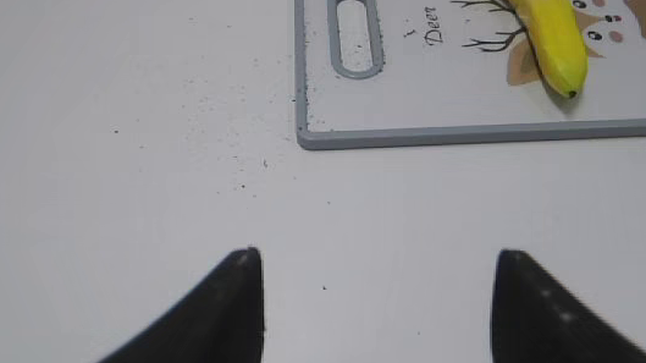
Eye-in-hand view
distance left right from fingers to the cutting board at 410,60 in centimetres?
Answer:
3.0cm right.
How much does the wrist need to advance for the fingertips to be even with the cutting board at 410,60 in centimetres?
Answer:
35.1cm.
